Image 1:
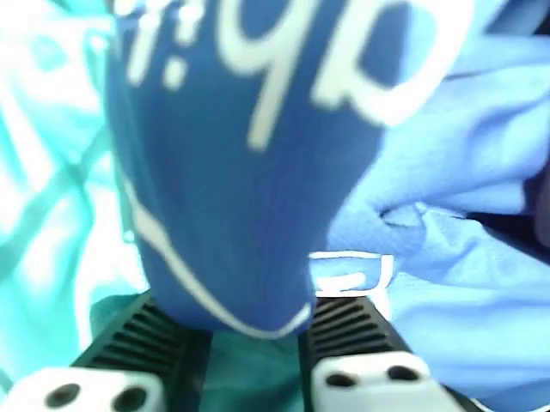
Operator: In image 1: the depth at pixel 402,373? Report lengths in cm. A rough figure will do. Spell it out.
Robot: Eight centimetres
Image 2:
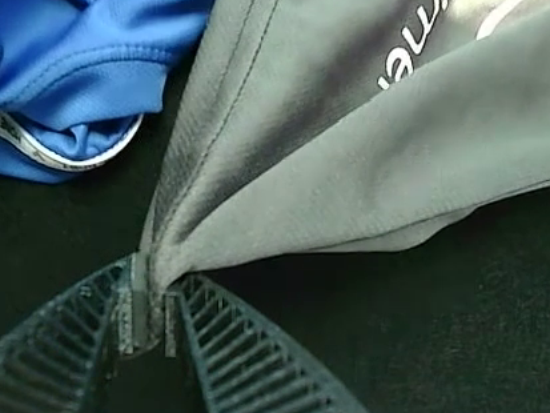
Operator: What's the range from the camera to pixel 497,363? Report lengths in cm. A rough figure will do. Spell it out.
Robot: Twenty-five centimetres
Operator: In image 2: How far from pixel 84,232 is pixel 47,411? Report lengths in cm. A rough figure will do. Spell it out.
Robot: Sixteen centimetres
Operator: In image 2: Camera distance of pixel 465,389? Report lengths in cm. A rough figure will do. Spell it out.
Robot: Twenty-five centimetres
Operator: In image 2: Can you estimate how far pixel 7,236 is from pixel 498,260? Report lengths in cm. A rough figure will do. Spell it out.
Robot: Nineteen centimetres
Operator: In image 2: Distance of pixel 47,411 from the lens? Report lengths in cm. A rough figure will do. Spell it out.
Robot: Nine centimetres
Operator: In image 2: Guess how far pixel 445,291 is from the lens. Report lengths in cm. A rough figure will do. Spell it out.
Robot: Twenty-four centimetres
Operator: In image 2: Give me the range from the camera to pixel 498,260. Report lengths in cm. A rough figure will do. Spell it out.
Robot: Twenty-four centimetres
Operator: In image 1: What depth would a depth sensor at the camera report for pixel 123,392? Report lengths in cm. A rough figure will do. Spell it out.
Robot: Seven centimetres
